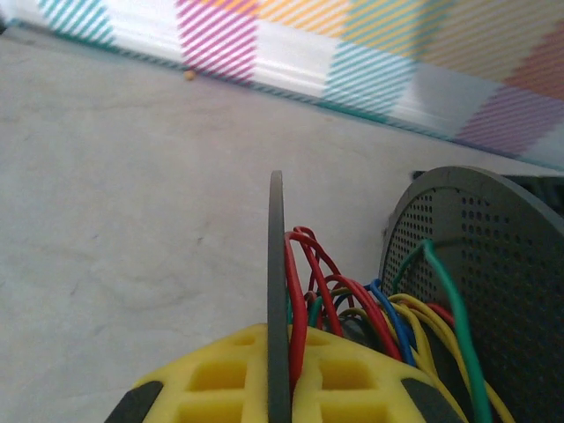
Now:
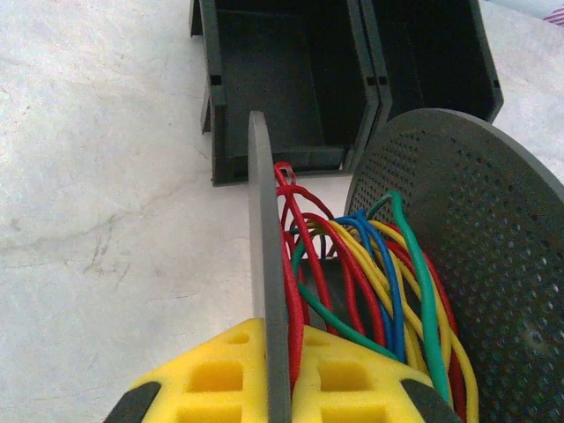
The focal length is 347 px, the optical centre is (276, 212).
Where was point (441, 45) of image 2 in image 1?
out of view
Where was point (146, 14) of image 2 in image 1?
[347, 223]
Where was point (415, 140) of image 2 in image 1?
moved
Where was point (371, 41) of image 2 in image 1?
out of view
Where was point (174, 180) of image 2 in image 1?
hidden
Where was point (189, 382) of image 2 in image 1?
on the gripper
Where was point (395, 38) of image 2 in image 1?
out of view
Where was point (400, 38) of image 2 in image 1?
out of view
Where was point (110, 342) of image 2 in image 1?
out of view
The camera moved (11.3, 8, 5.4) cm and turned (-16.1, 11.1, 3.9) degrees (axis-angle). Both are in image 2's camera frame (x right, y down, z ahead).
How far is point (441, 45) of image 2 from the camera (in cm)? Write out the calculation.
Match in image 1: out of view, so can't triangulate
Estimated depth ≈ 32.8 cm
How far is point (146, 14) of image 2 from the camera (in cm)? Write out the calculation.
Match in image 1: (347, 223)
Lens distortion: small
With the camera's turn undone = (347, 223) rotated by (16.1, -11.1, -3.9) degrees = (277, 122)
Disparity in x = 277 − 146 = 131 px
Pixels from centre = 277 − 276 = 1 px
Depth = (focal length × move right − pixels from centre × move ahead) ÷ disparity = (347 × 11.3 − 1 × 5.4) ÷ 131 = (3921.1 − 5.4) ÷ 131 = 3915.7 ÷ 131 = 29.9 cm
